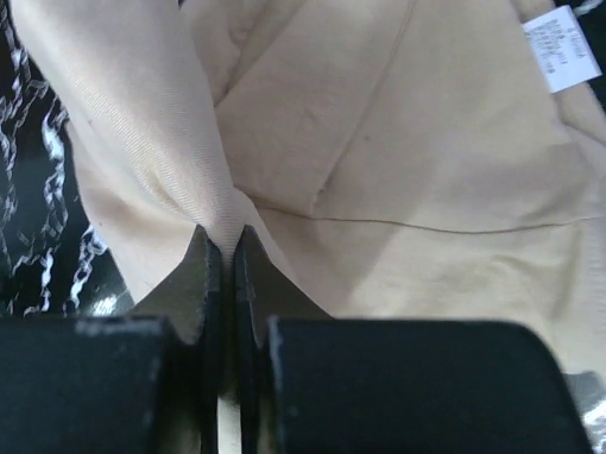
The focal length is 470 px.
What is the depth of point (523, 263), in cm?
20.0
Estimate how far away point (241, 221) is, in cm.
13.3
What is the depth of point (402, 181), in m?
0.220
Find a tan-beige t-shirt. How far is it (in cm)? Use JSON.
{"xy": [349, 86], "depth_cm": 22.1}
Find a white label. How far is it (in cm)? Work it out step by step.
Position in the image: (562, 45)
Endpoints: (546, 14), (576, 83)
Apparent size = sqrt((576 - 546)**2 + (83 - 14)**2) = 75 px
True size ~ 3.1 cm
Depth = focal length * true size / apparent size = 470 * 3.1 / 75 = 19.4 cm
